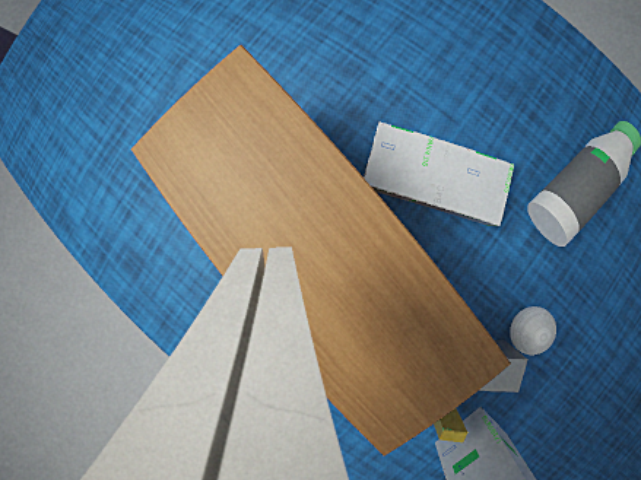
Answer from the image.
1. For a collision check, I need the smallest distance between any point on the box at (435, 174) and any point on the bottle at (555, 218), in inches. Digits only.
0.9
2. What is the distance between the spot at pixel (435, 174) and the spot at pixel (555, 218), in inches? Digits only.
3.8
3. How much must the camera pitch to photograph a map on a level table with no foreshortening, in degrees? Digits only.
7
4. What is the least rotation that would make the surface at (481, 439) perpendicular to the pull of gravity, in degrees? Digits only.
90
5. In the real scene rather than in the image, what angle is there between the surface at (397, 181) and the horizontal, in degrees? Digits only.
0
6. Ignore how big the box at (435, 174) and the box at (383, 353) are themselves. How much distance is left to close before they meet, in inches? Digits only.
0.2
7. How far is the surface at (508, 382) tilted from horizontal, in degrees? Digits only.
1
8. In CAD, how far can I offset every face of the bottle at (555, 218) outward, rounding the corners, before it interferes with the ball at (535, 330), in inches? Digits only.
2.0
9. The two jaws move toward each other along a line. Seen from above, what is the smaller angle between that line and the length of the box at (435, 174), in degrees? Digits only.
18
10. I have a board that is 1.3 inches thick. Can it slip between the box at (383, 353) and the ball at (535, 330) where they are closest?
Yes.
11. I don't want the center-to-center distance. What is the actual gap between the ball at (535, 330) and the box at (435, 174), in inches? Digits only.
2.9
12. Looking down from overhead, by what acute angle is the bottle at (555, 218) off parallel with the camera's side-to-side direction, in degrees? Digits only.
40
